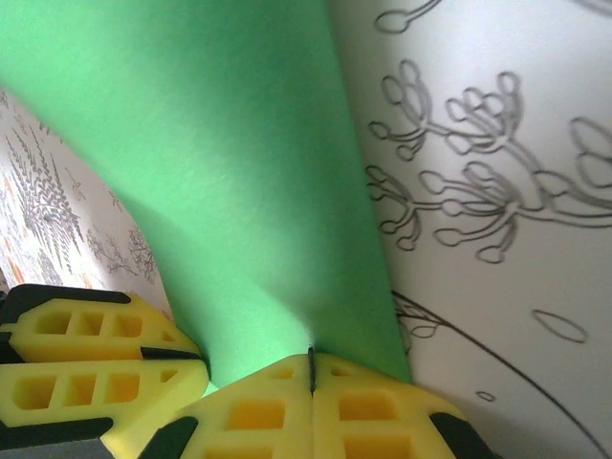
- point <359, 390> distance from lens: 2.8 inches
- point <279, 50> → point <206, 442> length: 2.5 inches
- point <206, 442> camera distance: 2.2 inches
